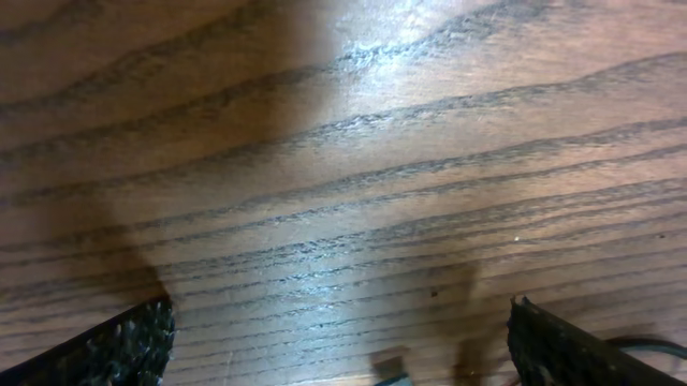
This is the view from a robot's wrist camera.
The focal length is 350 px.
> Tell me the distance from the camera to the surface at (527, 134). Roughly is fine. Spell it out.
nine centimetres
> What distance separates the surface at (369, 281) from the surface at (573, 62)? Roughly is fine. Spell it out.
eight centimetres
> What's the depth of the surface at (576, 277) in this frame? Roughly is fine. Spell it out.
twelve centimetres
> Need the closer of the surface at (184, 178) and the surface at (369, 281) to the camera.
the surface at (184, 178)
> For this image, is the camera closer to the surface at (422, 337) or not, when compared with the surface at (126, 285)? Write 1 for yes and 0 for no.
0
